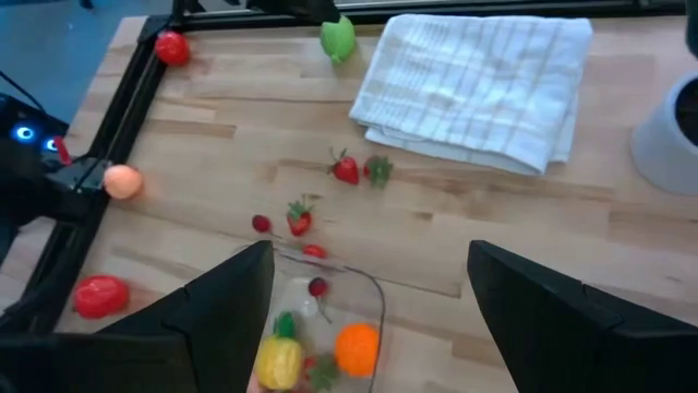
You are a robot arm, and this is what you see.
**Please tell me whether the point at <610, 123> or the small white pot near <666, 138> is farther from the camera.**
The point at <610, 123>

**If I'm looking through this camera, how far away is the point at <157, 207>, in inches?**
21.5 in

**What's the z-distance of the point at <35, 69> from the camera, in inches?**
94.5 in

**Please report the distance between the lens and the point at <121, 298>. [inches]**
19.5 in

**please estimate depth for the point at <185, 215>
[inches]**
20.6 in

**If I'm looking through this camera, how far away is the point at <288, 66>, in inches?**
21.8 in

**Can you tell if the point at <395, 211> is more than 41 in away from the camera? Return a boolean.**
False

**How far is the point at <157, 207> from the small white pot near <666, 138>, in inches?**
24.7 in

